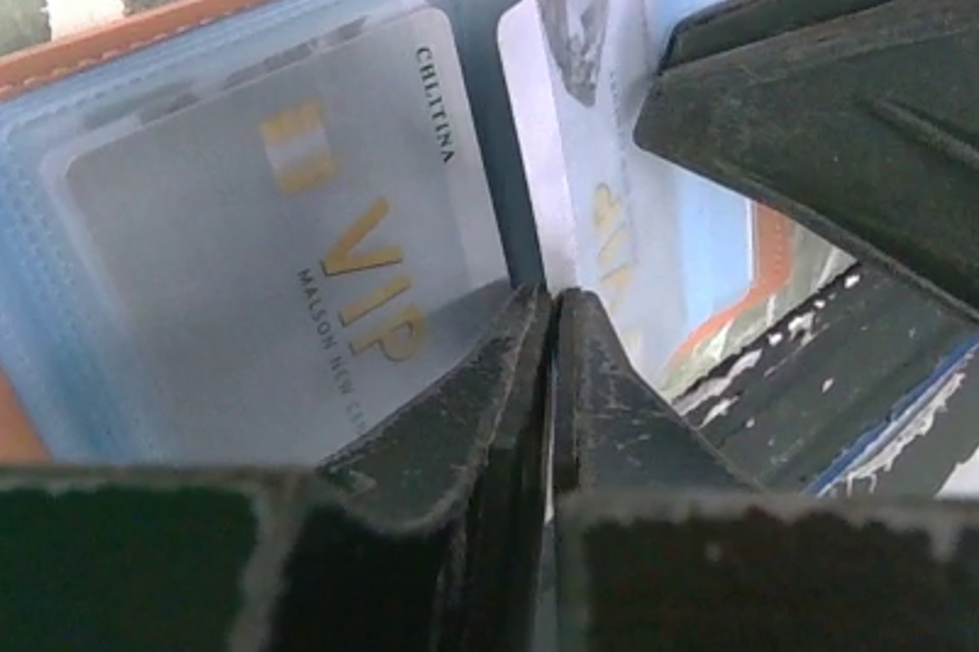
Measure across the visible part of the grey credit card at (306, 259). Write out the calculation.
True size ~ 5.3 cm
Endpoints: (124, 337), (484, 185)
Apparent size = sqrt((484 - 124)**2 + (337 - 185)**2) = 391 px
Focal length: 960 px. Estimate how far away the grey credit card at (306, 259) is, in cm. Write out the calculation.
Distance = focal length * true size / apparent size = 960 * 5.3 / 391 = 13.0 cm
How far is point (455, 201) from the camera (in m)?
0.144
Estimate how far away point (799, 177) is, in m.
0.152
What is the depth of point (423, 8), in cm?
13.3
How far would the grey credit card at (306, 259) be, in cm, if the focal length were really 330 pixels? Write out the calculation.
Distance = focal length * true size / apparent size = 330 * 5.3 / 391 = 4.5 cm
